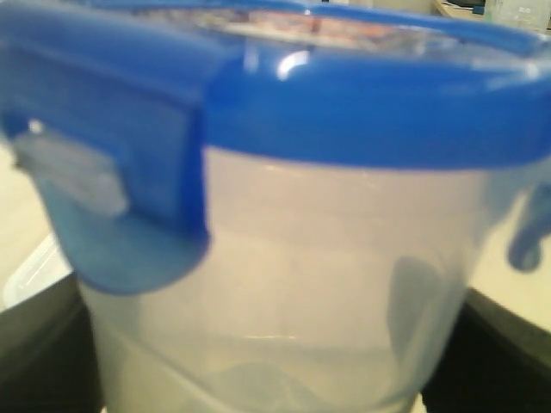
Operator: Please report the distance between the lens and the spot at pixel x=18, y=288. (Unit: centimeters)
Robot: 27.4 cm
